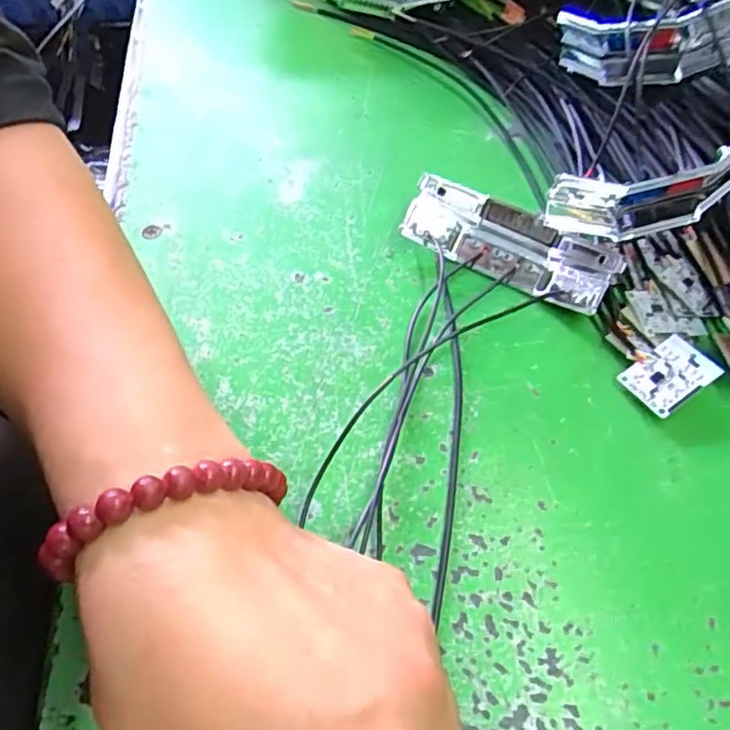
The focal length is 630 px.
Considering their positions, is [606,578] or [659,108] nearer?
[606,578]

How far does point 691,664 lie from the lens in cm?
21.0

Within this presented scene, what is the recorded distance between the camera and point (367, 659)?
0.145 meters

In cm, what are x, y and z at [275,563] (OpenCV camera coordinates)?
(-2.2, 4.9, 15.6)

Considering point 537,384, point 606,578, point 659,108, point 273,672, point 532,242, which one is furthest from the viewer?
point 659,108

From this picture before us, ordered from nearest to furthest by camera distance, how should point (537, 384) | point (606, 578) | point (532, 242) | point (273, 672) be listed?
point (273, 672), point (606, 578), point (537, 384), point (532, 242)

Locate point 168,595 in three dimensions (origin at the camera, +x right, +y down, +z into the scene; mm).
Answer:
(-43, 50, 138)

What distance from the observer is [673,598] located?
0.220 metres

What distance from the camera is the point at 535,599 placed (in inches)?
8.63

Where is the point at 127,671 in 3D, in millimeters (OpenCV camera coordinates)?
(-51, 65, 135)

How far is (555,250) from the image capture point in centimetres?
29.9

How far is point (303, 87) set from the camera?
1.257ft

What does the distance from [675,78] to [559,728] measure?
311 mm

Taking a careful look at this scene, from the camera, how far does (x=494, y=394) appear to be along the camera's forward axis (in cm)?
26.2

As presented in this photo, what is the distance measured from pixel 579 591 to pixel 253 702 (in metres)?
0.133

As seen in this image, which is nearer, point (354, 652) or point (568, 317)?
point (354, 652)

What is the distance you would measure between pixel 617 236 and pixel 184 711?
256 millimetres

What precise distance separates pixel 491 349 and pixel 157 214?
0.582 feet

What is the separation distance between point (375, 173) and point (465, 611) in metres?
0.221

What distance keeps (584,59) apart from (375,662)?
33.9 cm

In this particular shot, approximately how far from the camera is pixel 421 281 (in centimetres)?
29.2

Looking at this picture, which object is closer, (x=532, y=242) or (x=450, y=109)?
(x=532, y=242)

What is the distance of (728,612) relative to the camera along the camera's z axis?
0.717ft
